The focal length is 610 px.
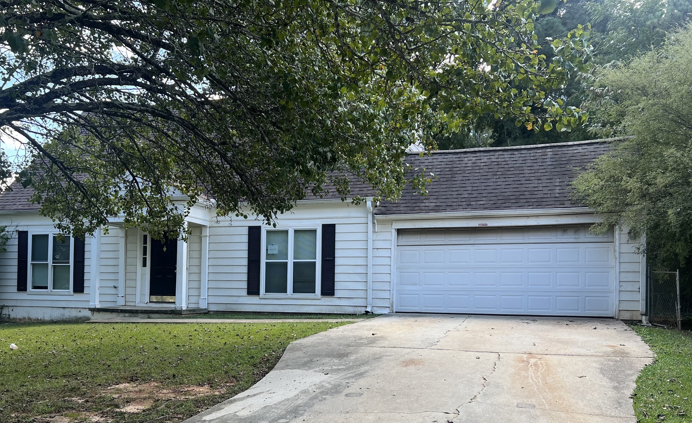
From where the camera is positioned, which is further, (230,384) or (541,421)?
(230,384)

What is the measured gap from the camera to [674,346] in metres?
9.50

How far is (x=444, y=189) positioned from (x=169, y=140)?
311 inches

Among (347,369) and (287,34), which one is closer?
(287,34)

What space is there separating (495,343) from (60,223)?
836cm

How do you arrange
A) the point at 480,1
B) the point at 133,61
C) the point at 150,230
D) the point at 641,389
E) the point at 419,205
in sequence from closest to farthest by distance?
the point at 480,1, the point at 641,389, the point at 133,61, the point at 150,230, the point at 419,205

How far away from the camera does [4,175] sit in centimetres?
899

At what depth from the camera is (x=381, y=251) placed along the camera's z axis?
1509 centimetres

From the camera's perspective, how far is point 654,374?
7.18 m

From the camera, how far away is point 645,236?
41.5ft

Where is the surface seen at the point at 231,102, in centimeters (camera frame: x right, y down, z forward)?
(-145, -137, 766)

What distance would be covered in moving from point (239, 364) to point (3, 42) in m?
4.99

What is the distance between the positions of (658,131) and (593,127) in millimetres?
2353

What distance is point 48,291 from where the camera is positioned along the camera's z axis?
17143 mm

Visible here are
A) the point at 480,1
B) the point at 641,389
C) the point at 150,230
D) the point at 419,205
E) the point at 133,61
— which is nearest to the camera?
the point at 480,1

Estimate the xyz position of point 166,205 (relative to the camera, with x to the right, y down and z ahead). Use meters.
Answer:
(-3.24, -0.10, 10.86)

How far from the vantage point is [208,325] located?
1316cm

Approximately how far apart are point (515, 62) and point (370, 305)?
10105 millimetres

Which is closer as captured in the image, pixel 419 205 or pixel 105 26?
pixel 105 26

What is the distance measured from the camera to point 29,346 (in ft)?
35.7

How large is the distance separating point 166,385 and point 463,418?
12.5 feet

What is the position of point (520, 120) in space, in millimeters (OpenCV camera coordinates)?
(1650, -858, 5813)

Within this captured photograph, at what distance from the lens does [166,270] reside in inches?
661
